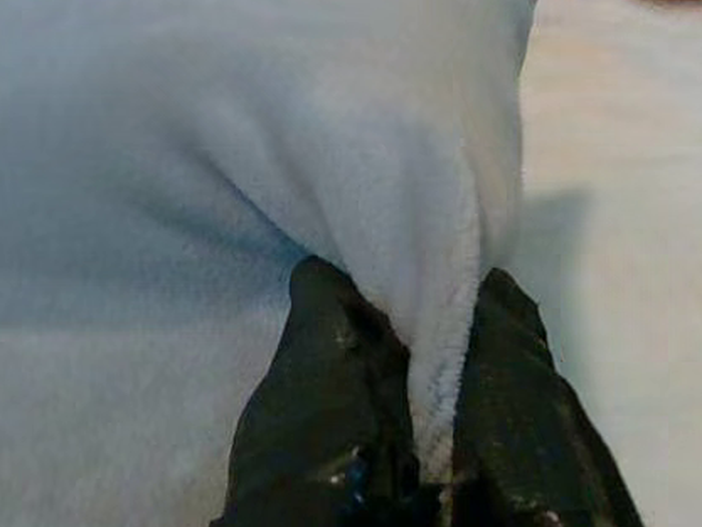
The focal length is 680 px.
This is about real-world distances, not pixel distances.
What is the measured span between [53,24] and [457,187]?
99 millimetres

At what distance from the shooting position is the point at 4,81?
12.5 centimetres

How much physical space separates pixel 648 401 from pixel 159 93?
0.853 ft

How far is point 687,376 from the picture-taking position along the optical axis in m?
0.301

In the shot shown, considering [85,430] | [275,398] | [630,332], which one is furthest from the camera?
[630,332]

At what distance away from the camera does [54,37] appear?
12.8 cm

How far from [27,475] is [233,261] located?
0.043m

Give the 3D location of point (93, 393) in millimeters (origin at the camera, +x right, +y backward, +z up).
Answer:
(-40, -108, -20)

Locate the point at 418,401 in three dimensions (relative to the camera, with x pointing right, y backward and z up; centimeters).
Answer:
(0.7, -6.8, -1.3)

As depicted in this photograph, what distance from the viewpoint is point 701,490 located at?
0.870 ft

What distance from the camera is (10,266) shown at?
0.121 metres

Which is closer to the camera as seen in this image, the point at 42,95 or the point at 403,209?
the point at 403,209

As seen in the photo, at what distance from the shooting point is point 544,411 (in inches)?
2.49

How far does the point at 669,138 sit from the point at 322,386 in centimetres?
42.6

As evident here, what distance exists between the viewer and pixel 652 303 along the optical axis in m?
0.335

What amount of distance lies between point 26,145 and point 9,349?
0.116 ft

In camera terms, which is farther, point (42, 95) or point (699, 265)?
point (699, 265)

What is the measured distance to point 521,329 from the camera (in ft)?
0.230

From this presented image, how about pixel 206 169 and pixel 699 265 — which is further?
pixel 699 265

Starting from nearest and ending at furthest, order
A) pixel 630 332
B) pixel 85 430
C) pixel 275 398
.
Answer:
pixel 275 398
pixel 85 430
pixel 630 332

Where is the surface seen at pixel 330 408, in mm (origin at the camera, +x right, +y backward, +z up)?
(-2, -64, -13)

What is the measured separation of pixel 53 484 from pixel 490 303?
0.224 feet

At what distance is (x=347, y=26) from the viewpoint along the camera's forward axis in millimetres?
113
